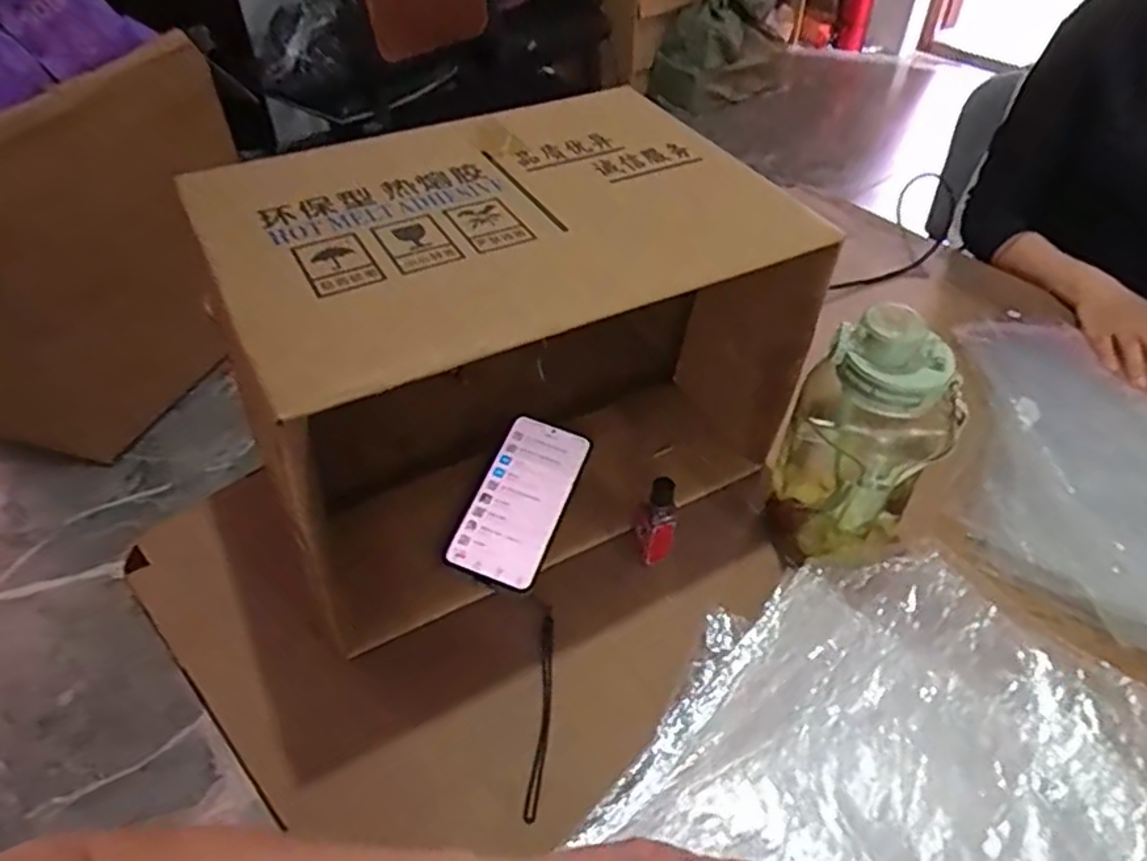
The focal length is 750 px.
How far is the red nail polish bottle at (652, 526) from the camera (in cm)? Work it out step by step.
Edge pixels: (655, 478), (655, 564)
Real size ≈ 6.7 cm
Size in pixels = 564 - 478 = 86 px
Depth = focal length · real size / size in pixels = 750 · 6.7 / 86 = 58.4 cm
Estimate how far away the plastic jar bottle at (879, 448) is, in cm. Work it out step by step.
Edge pixels: (931, 328), (785, 557)
Real size ≈ 20.0 cm
Size in pixels = √((931 - 785)² + (557 - 328)²) = 272 px
Depth = focal length · real size / size in pixels = 750 · 20.0 / 272 = 55.1 cm
